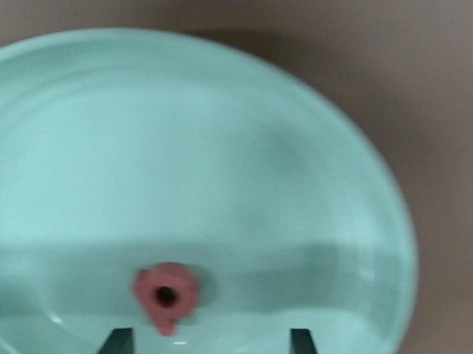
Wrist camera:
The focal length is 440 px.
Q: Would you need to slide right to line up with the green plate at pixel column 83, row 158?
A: nope
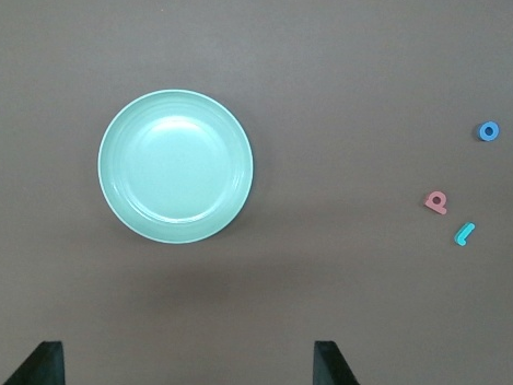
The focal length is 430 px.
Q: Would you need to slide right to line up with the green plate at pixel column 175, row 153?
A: nope
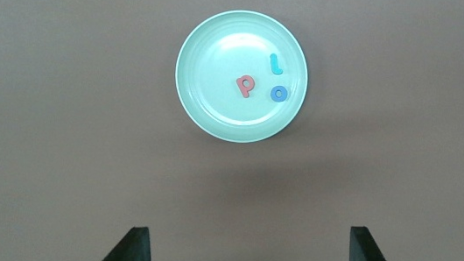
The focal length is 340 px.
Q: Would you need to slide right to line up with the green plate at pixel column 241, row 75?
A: nope
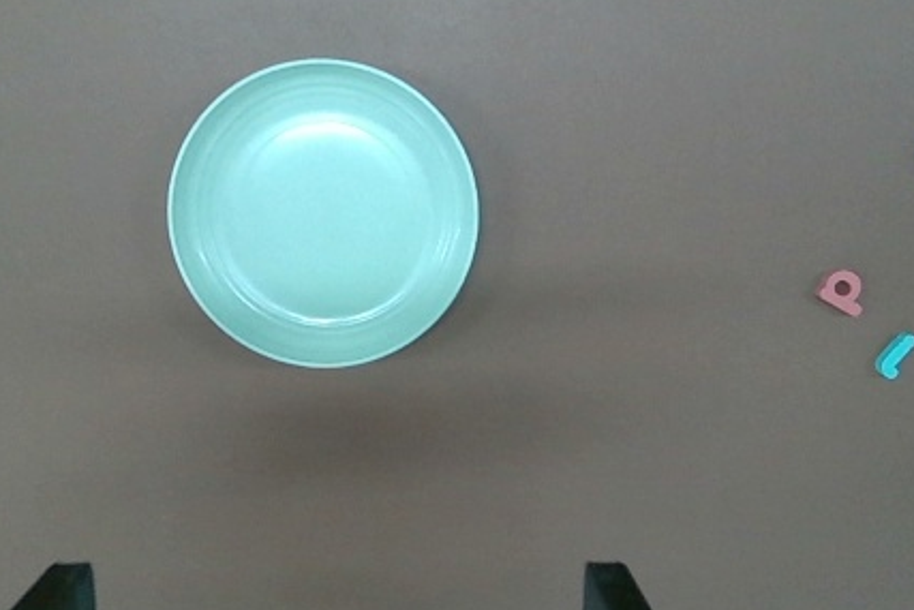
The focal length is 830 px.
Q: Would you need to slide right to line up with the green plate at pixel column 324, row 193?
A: nope
